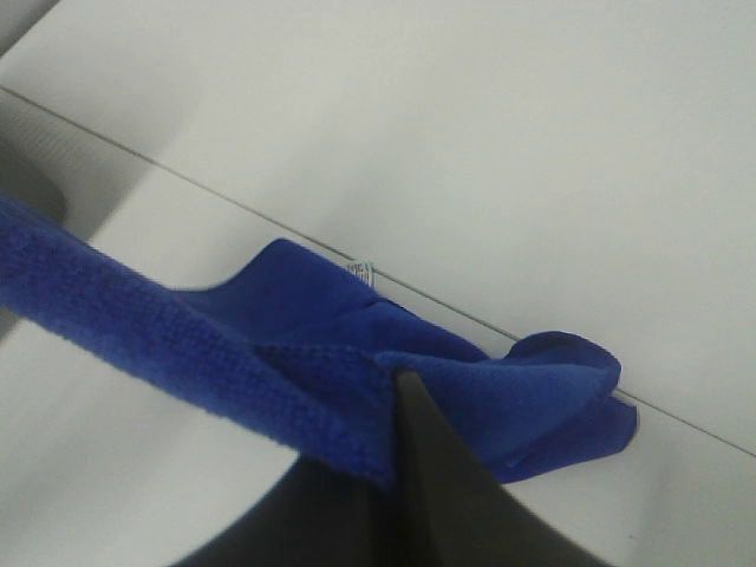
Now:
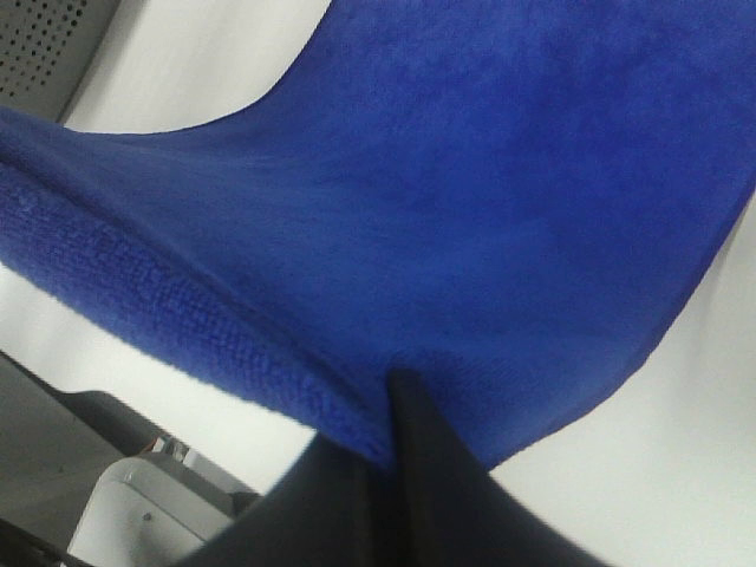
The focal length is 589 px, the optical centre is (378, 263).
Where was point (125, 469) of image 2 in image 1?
out of view
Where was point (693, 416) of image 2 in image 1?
out of view
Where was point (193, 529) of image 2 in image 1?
out of view
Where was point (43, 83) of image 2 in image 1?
out of view
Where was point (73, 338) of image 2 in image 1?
out of view
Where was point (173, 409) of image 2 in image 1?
out of view
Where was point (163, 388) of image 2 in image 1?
out of view
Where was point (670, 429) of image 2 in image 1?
out of view
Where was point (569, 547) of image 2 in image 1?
on the gripper
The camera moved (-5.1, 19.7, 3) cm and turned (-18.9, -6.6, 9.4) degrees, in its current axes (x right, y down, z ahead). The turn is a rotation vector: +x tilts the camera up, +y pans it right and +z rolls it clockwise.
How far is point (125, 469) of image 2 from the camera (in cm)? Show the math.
Match in image 1: out of view, so can't triangulate
Depth ~ 71.1 cm
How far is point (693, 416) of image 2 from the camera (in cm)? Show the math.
Match in image 1: out of view, so can't triangulate
Depth ~ 36.4 cm
